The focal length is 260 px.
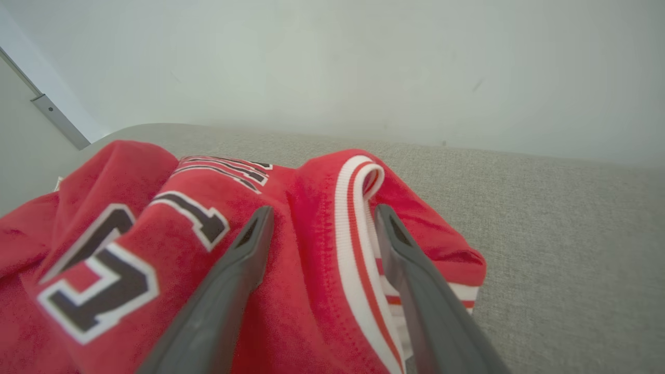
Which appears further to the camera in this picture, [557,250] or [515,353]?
[557,250]

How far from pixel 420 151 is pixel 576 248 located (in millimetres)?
118

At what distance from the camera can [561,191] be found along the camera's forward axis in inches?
5.86

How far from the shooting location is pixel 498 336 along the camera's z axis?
100 millimetres

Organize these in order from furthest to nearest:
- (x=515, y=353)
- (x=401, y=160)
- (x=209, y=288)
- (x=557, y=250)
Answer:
(x=401, y=160), (x=557, y=250), (x=515, y=353), (x=209, y=288)

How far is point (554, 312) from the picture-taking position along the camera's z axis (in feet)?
0.33

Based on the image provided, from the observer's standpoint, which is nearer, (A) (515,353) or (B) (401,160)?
(A) (515,353)

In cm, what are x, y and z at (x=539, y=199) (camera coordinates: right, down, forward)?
(12.2, -0.5, 14.7)

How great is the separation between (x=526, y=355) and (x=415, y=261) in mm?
63

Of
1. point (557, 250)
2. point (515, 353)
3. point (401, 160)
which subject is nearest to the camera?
point (515, 353)

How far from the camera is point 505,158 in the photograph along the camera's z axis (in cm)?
18.2

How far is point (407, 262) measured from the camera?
0.267ft

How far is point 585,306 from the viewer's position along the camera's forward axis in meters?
0.10

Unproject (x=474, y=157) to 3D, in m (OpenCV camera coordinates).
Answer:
(0.106, -0.037, 0.189)

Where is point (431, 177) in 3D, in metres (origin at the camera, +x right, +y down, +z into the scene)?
(0.069, -0.021, 0.177)

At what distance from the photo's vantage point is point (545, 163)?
0.561ft

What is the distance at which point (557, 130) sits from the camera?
0.29m

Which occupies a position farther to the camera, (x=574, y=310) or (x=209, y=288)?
(x=574, y=310)

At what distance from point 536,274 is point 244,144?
0.832ft

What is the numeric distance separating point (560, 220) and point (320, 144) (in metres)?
0.19

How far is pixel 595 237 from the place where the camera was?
0.403 feet
